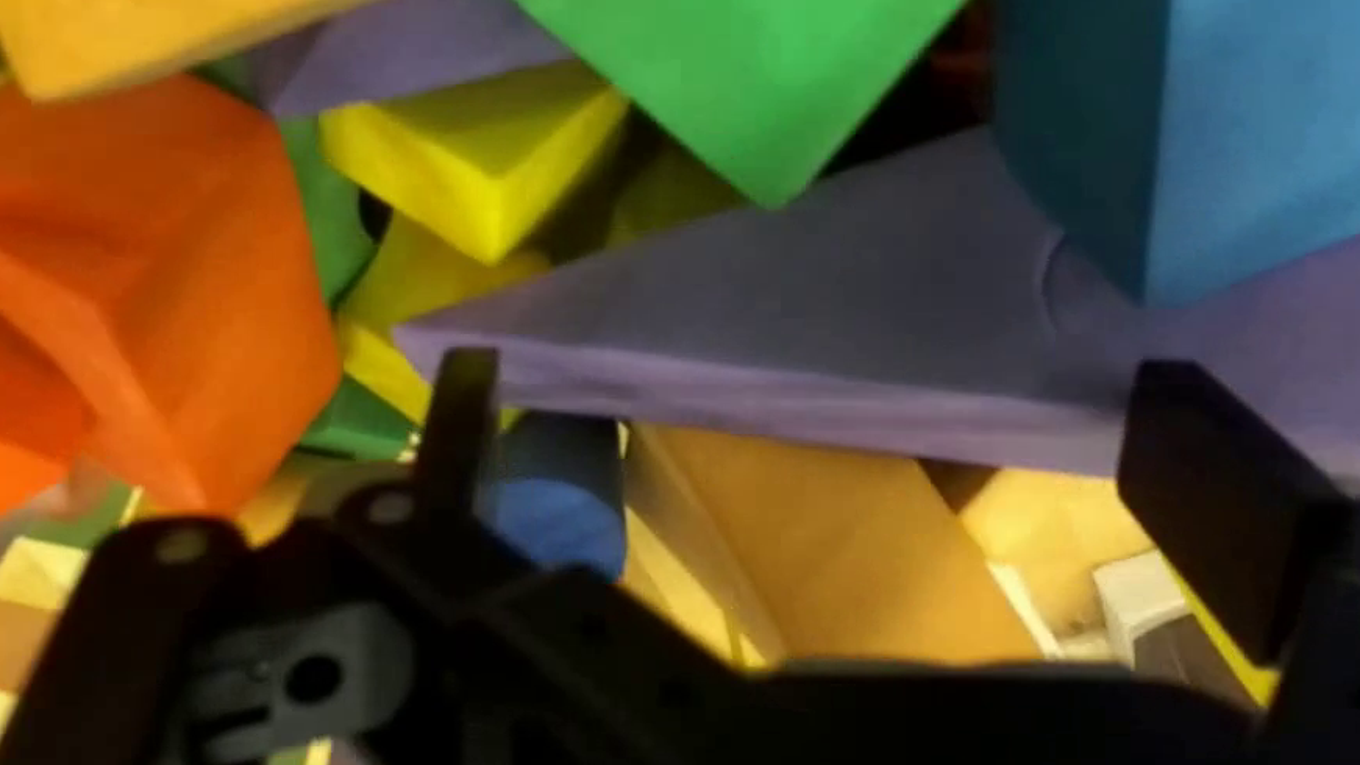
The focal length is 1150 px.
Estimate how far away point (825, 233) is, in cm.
17.3
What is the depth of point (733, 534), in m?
0.20
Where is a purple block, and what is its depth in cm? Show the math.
Location: (887, 320)
Opposite edges: (918, 454), (958, 137)
Span in the image = √((958 - 918)² + (454 - 137)²) = 320 px
Real span ≈ 5.1 cm
Distance from the camera = focal length · real span / span in the image = 1150 · 5.1 / 320 = 18.3 cm
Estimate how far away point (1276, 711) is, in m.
0.08
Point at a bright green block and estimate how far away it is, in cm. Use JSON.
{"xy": [359, 430], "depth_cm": 23.7}
